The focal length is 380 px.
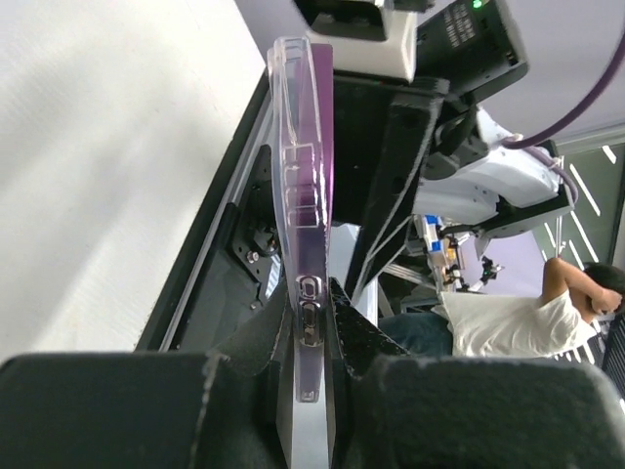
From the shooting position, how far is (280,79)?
106 mm

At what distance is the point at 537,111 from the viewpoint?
69.9cm

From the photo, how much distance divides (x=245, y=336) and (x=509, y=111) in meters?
0.764

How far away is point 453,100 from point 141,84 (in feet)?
0.859

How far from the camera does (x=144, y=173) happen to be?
319mm

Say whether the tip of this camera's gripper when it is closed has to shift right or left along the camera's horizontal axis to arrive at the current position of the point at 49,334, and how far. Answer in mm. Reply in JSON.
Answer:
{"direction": "left", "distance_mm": 155}

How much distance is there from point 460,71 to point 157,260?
264 millimetres

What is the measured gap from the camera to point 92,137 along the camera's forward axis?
0.910ft

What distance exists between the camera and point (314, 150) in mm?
89

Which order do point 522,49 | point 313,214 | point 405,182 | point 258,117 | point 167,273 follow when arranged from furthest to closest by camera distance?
point 258,117, point 167,273, point 522,49, point 405,182, point 313,214

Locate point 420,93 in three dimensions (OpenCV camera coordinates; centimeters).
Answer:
(5.3, -7.4, 19.3)

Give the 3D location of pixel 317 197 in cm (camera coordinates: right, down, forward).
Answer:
(0.1, -1.0, 8.6)

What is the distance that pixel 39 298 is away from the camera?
0.222 m

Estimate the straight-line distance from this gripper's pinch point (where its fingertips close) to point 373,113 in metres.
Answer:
0.109

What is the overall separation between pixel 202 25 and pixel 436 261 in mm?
2725

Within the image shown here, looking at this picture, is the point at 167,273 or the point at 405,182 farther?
the point at 167,273

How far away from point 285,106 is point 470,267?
3.978m

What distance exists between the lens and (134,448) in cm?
2.9

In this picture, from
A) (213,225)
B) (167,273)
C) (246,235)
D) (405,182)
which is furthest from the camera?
(246,235)

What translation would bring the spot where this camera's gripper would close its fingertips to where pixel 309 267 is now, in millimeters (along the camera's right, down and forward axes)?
(0, -10, -48)

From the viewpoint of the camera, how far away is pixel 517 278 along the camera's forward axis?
4.015 metres

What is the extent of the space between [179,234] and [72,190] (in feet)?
0.342

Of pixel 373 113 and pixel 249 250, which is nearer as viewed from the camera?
pixel 373 113

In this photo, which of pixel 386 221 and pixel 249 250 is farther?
pixel 249 250

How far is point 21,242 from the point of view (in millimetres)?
219

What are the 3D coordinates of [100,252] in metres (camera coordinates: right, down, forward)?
(-0.151, 0.008, 0.266)

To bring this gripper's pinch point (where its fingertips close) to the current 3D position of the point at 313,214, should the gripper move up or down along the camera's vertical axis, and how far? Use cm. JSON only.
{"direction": "up", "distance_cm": 2.3}
